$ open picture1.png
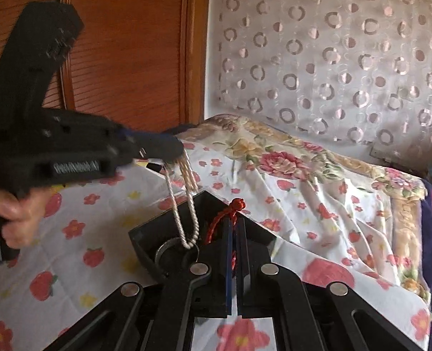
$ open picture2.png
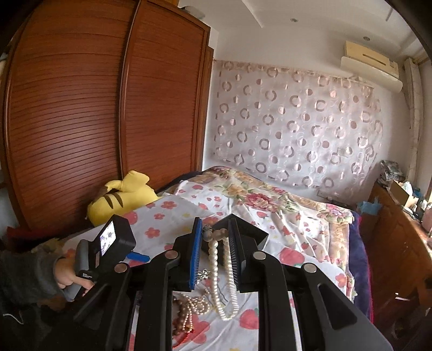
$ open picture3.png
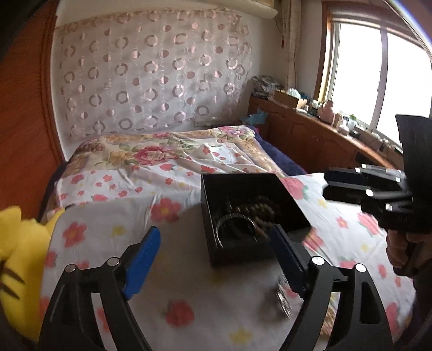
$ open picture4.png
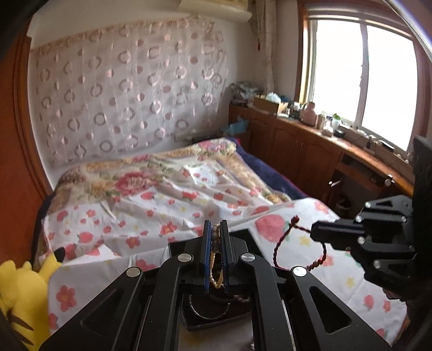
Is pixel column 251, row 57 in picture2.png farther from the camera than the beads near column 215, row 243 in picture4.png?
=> Yes.
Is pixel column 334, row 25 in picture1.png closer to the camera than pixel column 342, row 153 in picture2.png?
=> Yes.
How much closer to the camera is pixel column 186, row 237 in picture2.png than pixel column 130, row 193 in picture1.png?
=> 298 millimeters.
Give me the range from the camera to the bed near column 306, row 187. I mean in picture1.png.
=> Approx. 843 millimeters.
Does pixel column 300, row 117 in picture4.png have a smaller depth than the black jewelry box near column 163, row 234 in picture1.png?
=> No.
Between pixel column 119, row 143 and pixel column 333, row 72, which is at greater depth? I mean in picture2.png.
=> Pixel column 333, row 72.
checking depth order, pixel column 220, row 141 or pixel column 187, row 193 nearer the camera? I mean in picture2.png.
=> Pixel column 187, row 193.
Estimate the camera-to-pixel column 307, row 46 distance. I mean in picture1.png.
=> Approx. 1484 millimeters.
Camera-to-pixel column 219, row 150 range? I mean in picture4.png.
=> Approx. 1216 millimeters.
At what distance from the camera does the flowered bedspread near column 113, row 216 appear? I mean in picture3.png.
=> Approx. 232 millimeters.
